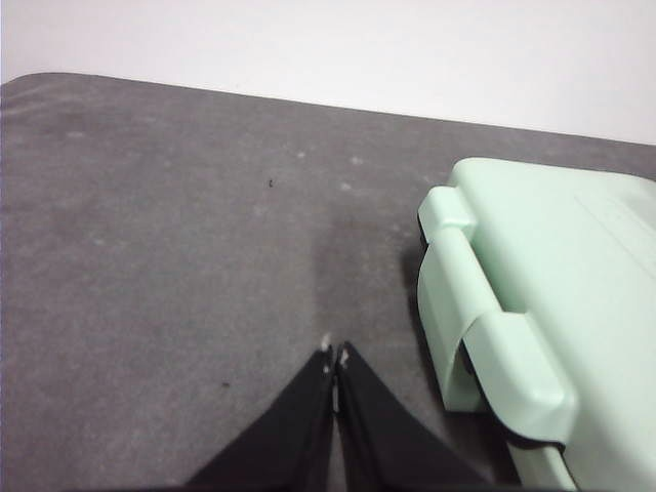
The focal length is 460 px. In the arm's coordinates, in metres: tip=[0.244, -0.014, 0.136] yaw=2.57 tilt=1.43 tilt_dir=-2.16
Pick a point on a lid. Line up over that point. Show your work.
Lid: at (557, 240)
Where the gripper would land: below the picture
Offset right in the picture: about 0.122 m
Offset up in the picture: about 0.130 m
Picture right, in the arm's axes = (cos(yaw), sin(yaw)) = (cos(2.57), sin(2.57)) = (-0.841, 0.541)
Picture up, in the arm's axes = (-sin(yaw), cos(yaw)) = (-0.541, -0.841)
Move = offset right * picture right + offset up * picture up = 0.122 * (-0.841, 0.541) + 0.130 * (-0.541, -0.841) = (-0.173, -0.043) m
Goal = tip + move = (0.244, -0.014) + (-0.173, -0.043) = (0.071, -0.057) m
Length of the move = sqrt((-0.173)^2 + (-0.043)^2) = 0.178 m
Lined up to begin with (within 0.02 m)? 0.178 >= 0.02, so no
